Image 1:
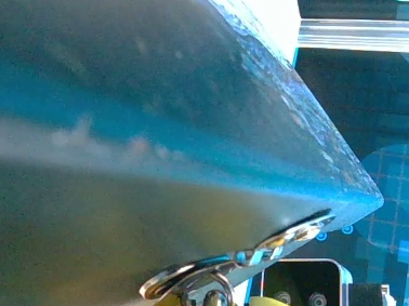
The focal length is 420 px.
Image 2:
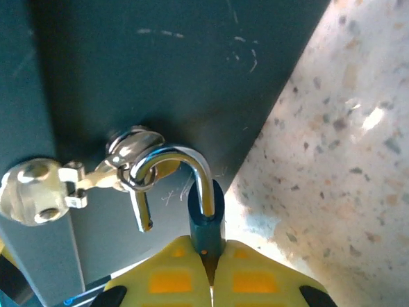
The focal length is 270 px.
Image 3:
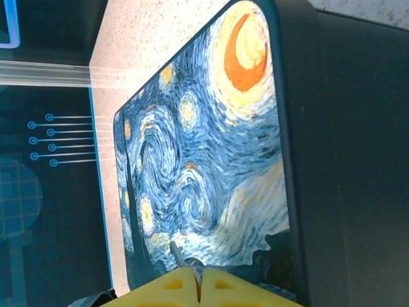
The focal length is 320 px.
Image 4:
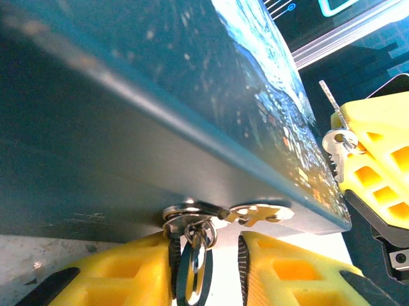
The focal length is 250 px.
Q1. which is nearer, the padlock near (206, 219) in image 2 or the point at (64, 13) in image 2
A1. Pretty sure it's the point at (64, 13) in image 2.

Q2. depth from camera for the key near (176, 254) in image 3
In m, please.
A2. Approximately 0.141 m.

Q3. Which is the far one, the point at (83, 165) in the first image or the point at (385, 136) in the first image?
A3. The point at (385, 136) in the first image.

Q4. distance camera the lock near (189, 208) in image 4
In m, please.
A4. Roughly 0.064 m from the viewpoint.

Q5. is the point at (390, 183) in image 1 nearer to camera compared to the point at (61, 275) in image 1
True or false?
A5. false

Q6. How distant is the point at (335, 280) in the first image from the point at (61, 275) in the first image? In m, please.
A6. About 0.179 m, straight-line.

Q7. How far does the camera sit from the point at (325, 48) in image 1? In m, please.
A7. 0.777 m or so.

